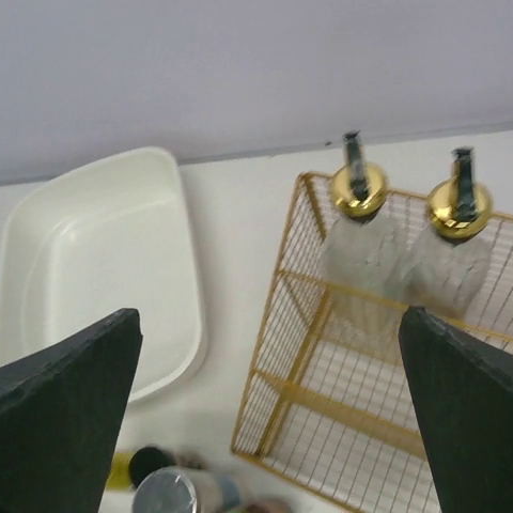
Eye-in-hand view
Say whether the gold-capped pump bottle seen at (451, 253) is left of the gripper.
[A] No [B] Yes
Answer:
A
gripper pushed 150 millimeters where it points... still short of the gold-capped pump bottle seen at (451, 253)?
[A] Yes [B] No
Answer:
B
